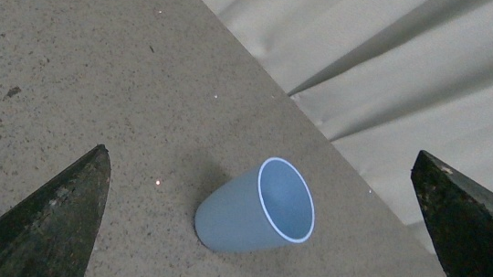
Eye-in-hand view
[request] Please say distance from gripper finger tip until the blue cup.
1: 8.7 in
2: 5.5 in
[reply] 1
